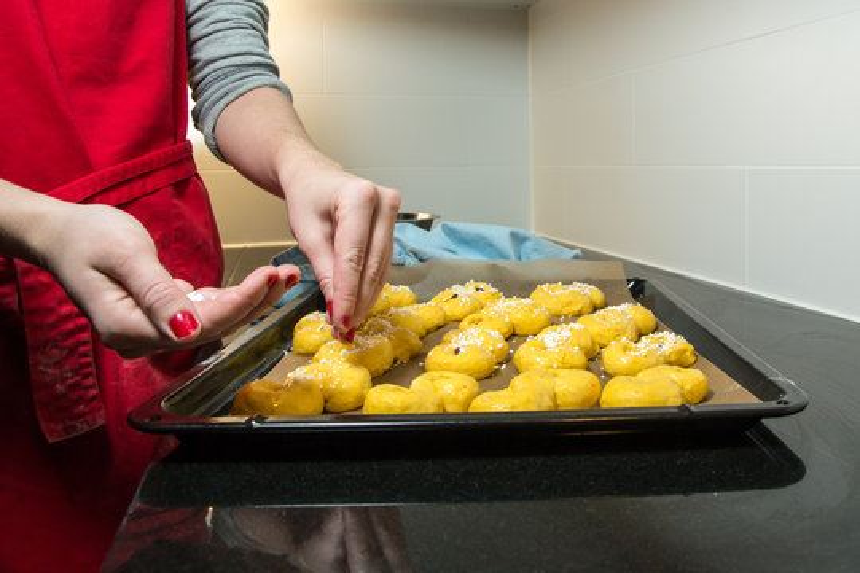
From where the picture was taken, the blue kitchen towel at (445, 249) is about 119 cm away.
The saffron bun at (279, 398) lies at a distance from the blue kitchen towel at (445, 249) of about 55 cm.
